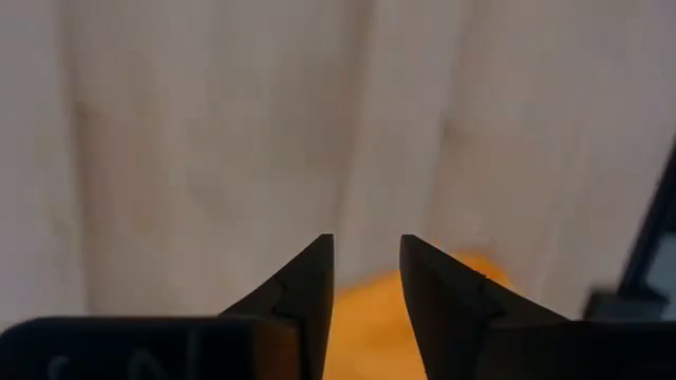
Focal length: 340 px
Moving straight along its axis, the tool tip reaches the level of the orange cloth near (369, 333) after 8 centimetres.
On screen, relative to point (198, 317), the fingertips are higher.
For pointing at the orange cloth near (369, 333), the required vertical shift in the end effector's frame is down.
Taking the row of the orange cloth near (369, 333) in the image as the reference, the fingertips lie above it.
